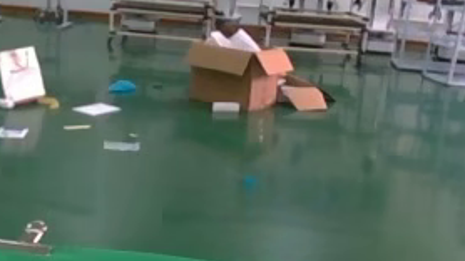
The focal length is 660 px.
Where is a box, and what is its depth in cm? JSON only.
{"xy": [224, 72], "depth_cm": 391.1}
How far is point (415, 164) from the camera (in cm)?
302.5
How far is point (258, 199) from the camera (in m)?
2.577
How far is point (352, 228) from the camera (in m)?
2.344
